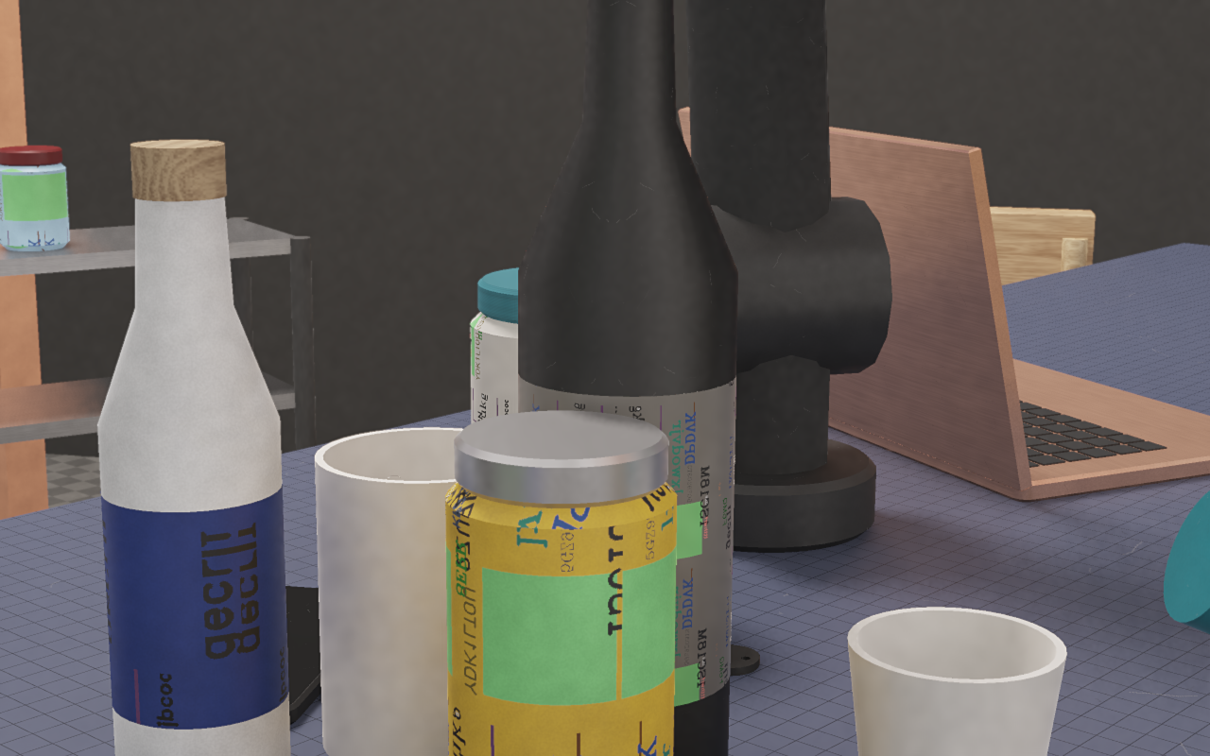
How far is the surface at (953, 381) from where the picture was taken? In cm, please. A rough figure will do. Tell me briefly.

Relative to the camera, the surface at (953, 381) sits at a depth of 106 centimeters.

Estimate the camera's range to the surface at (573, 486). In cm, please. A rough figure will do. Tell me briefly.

The camera sees the surface at (573, 486) at a depth of 55 centimeters.

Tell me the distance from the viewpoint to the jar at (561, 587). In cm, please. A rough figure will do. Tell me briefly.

The camera is separated from the jar at (561, 587) by 56 centimeters.

